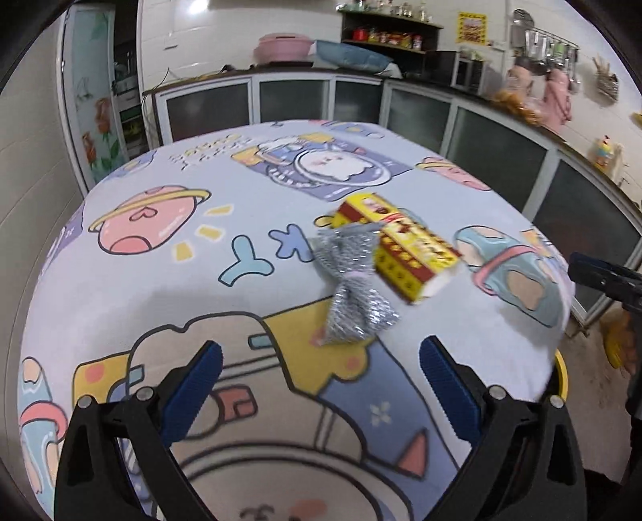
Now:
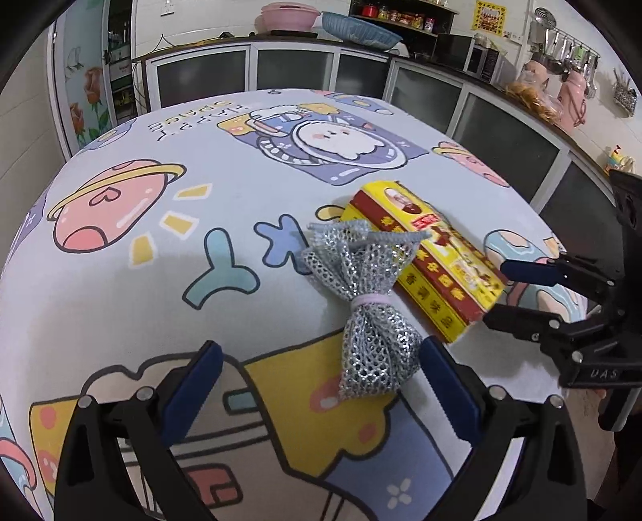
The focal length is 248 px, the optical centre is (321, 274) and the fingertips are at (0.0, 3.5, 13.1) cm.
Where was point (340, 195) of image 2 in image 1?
[333, 208]
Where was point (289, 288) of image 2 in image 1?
[296, 270]
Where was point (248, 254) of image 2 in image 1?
[265, 251]
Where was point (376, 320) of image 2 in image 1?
[354, 290]
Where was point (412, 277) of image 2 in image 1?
[382, 257]
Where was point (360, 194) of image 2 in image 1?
[344, 204]
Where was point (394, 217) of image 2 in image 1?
[367, 217]
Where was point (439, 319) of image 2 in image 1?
[403, 284]
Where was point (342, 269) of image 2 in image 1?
[333, 258]
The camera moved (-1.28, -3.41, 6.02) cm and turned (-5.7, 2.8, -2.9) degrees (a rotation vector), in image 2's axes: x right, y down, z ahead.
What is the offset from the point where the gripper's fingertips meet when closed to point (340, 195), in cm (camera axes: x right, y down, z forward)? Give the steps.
In image 1: (333, 208)
Lens distortion: small
Without the rotation = (333, 208) rotated by (5.7, -2.8, 2.9) degrees = (325, 181)
Parallax in x = 325 - 340 = -15 px
Pixels from centre = 325 - 321 = 4 px
Depth = (focal length * move right - pixels from centre * move ahead) / parallax = (248 * (-1.28) - 4 * 6.02) / (-15) = (-317.44 - 24.08) / (-15) = -341.52 / (-15) = 22.8 cm
Right of the camera ≈ 1.8 cm
Down from the camera ≈ -7.5 cm
Offset = (right, down, depth) - fingertips = (1.8, -7.5, 22.8) - (0.0, 3.5, 13.1) = (1.8, -11.0, 9.7) cm
If I closed now, would that point be between the fingertips? no
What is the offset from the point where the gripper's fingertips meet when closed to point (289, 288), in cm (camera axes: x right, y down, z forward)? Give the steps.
In image 1: (296, 270)
Lens distortion: small
Without the rotation = (296, 270) rotated by (5.7, -2.8, 2.9) degrees = (284, 244)
Parallax in y = 244 - 288 = -44 px
Pixels from centre = 244 - 274 = -30 px
Depth = (focal length * move down - pixels from centre * move ahead) / parallax = (248 * (-3.41) - (-30) * 6.02) / (-44) = (-845.68 - (-180.6)) / (-44) = -665.08 / (-44) = 15.1 cm
Right of the camera = (x - centre x) * depth / focal length = (289 - 321) * 15.1 / 248 = -1.9 cm
Down from the camera = (y - centre y) * depth / focal length = (288 - 274) * 15.1 / 248 = 0.9 cm
Offset = (right, down, depth) - fingertips = (-1.9, 0.9, 15.1) - (0.0, 3.5, 13.1) = (-1.9, -2.6, 2.0) cm
If I closed now, would that point be between the fingertips? no
